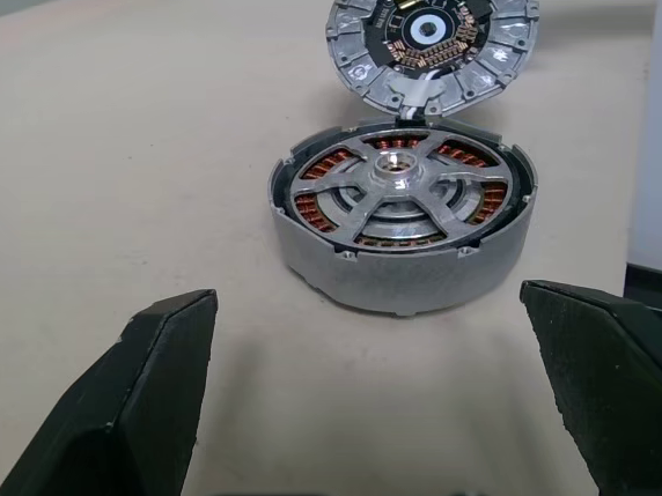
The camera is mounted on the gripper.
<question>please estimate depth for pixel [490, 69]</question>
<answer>18.2 centimeters</answer>
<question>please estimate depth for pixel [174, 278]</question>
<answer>17.3 centimeters</answer>
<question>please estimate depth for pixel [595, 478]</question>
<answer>7.8 centimeters</answer>
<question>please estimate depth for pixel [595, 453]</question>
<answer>7.8 centimeters</answer>
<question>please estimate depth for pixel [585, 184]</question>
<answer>19.5 centimeters</answer>
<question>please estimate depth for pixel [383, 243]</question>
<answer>14.4 centimeters</answer>
